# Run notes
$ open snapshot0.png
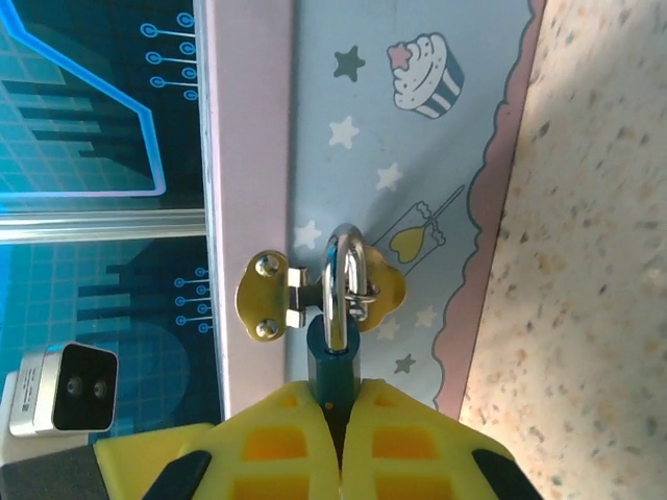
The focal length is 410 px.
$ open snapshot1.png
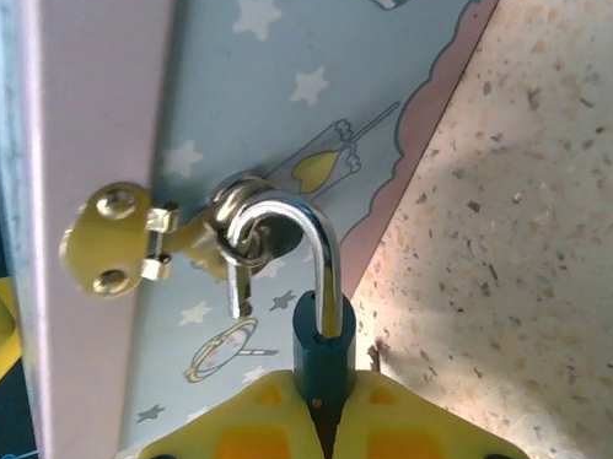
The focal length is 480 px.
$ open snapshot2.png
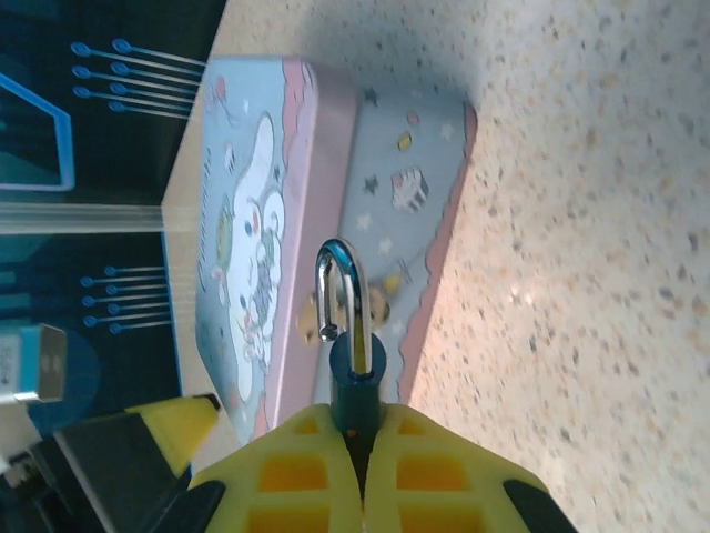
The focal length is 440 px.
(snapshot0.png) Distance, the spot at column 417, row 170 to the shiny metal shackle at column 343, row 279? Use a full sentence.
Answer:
The vector from the spot at column 417, row 170 to the shiny metal shackle at column 343, row 279 has a length of 3.6 centimetres.
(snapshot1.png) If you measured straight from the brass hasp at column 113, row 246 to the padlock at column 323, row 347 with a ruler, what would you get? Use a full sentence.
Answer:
As the crow flies, the brass hasp at column 113, row 246 to the padlock at column 323, row 347 is 3.8 centimetres.
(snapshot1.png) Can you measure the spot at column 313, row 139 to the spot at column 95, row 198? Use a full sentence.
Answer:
The Euclidean distance from the spot at column 313, row 139 to the spot at column 95, row 198 measures 3.7 centimetres.
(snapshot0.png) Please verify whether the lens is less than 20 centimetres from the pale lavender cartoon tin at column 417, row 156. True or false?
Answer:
True
